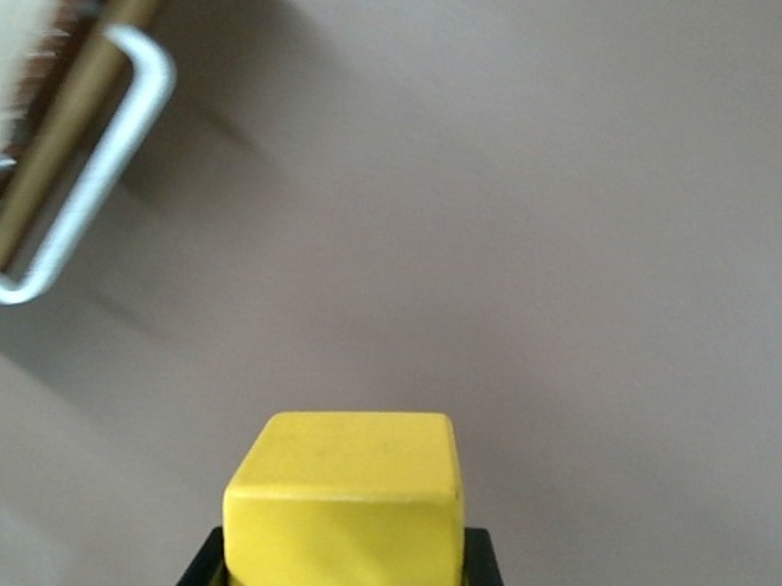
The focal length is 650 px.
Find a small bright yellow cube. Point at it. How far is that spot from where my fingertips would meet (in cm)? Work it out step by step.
Where the fingertips would meet: at (353, 565), depth ≈ 16.4 cm
Small bright yellow cube: at (344, 570), depth ≈ 13.6 cm
Ahead = object depth − fingertip depth = 13.6 − 16.4 = -2.8 cm
Right of the fingertips ≈ 0.0 cm
Down from the fingertips ≈ -0.9 cm
Straight-line distance = √(ahead² + right² + down²) = √((-2.8)² + 0.0² + (-0.9)²) = 2.9 cm
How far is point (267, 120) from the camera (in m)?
0.464
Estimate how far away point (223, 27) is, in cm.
45.0
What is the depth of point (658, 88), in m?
0.432
